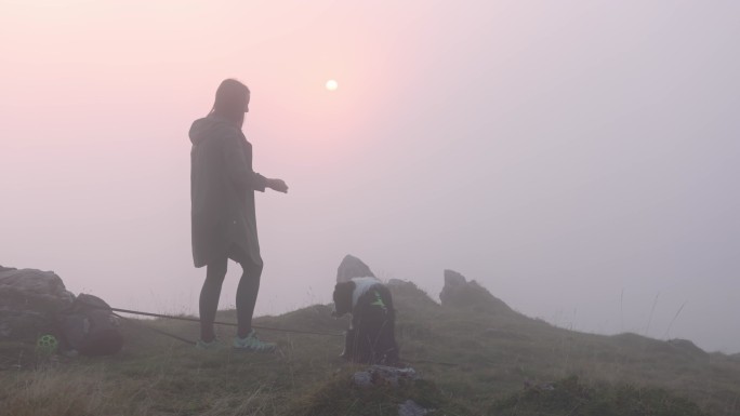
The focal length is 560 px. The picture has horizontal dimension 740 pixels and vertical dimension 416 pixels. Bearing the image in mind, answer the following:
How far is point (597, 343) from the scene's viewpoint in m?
10.1

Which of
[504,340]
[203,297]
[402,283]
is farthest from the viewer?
[402,283]

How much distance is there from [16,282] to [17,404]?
412cm

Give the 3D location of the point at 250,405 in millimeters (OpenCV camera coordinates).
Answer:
(-743, 1230, 3465)

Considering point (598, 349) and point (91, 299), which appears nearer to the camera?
point (91, 299)

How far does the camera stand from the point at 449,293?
15297 mm

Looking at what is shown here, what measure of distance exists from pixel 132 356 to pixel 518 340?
5.99 meters

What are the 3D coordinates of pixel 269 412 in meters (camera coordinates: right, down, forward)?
(-0.60, 1.23, 3.34)

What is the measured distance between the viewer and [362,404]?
3.17 meters

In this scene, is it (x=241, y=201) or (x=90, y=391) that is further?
(x=241, y=201)

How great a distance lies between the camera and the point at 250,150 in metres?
5.89

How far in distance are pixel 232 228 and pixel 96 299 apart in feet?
6.63

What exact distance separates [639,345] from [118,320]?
9532 mm

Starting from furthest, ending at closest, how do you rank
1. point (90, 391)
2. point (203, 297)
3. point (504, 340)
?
1. point (504, 340)
2. point (203, 297)
3. point (90, 391)

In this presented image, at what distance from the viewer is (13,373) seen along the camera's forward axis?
4281 millimetres

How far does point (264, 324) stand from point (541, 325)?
269 inches

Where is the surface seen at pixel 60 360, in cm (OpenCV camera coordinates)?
(-287, 141, 516)

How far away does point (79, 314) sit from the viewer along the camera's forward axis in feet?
18.9

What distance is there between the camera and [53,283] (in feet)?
21.4

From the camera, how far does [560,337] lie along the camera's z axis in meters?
10.3

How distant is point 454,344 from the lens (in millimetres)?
7867

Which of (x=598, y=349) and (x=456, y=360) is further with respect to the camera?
(x=598, y=349)

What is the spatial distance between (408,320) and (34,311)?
5.62m
